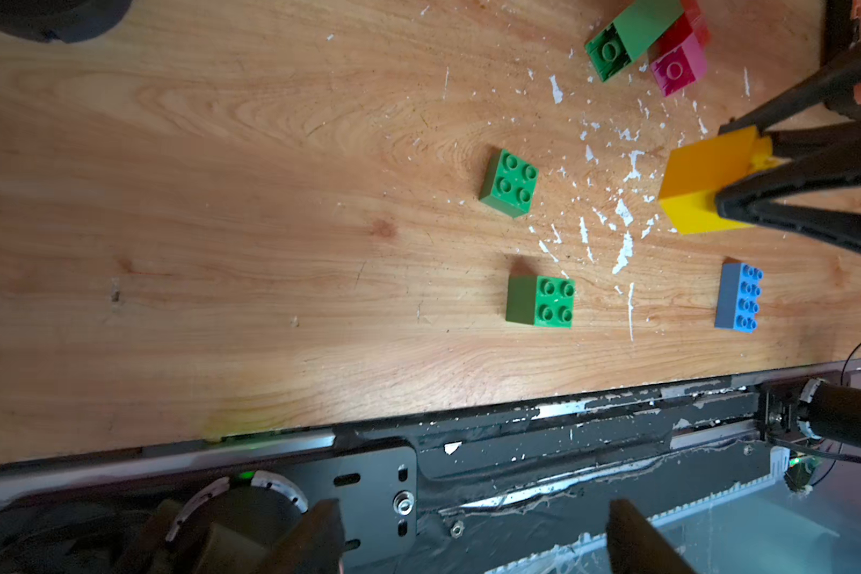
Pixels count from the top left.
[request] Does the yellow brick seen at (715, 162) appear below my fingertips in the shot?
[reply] No.
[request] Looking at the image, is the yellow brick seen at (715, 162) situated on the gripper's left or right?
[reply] Right.
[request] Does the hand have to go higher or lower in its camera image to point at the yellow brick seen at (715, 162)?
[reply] Up.
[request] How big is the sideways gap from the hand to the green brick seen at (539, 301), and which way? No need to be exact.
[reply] Right: 4 centimetres.
